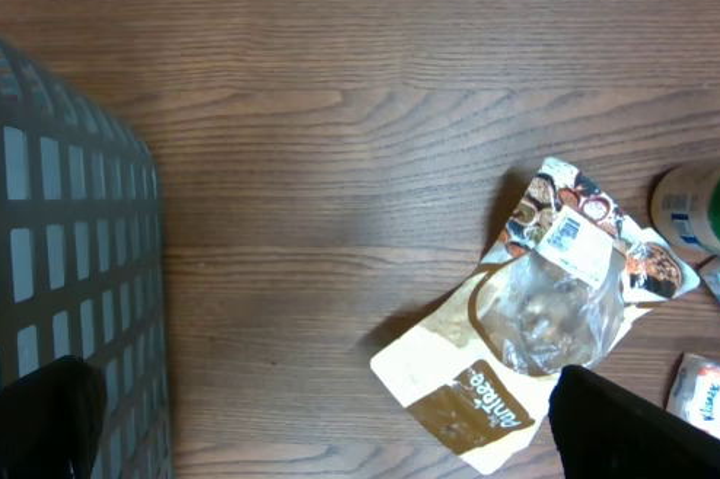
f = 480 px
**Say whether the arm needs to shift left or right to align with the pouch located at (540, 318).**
Right

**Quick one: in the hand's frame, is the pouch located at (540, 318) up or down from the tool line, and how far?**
13.9 cm down

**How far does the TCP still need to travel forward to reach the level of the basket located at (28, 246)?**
Around 7.3 cm

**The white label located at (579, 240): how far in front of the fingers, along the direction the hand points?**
Around 21.0 cm

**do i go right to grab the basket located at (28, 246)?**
No

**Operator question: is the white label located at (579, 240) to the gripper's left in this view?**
No

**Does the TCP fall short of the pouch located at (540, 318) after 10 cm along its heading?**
Yes

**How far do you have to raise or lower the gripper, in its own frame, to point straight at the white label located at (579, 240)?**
8.2 cm down

